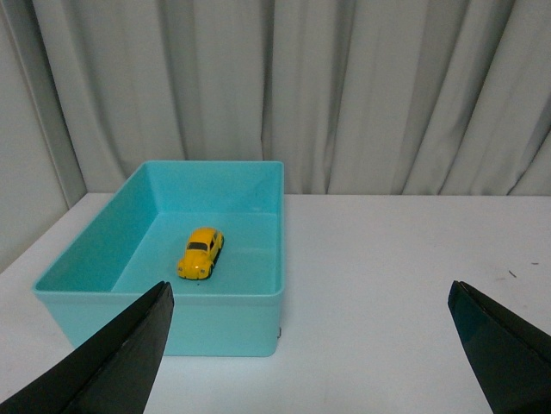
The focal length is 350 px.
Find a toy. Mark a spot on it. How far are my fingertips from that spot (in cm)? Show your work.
Where the fingertips would meet: pixel (305, 284), depth ~ 10.2 cm
Toy: pixel (205, 241), depth ~ 46.8 cm
Ahead = object depth - fingertip depth = 46.8 - 10.2 = 36.6 cm
Right of the fingertips ~ -10.4 cm
Down from the fingertips ~ 1.9 cm
Total distance = sqrt(ahead**2 + right**2 + down**2) = sqrt(36.6**2 + (-10.4)**2 + 1.9**2) = 38.1 cm
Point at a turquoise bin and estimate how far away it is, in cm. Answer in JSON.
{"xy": [129, 249], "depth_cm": 50.6}
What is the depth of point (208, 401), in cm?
33.4
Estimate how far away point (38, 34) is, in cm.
54.1
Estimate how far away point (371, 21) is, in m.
0.505
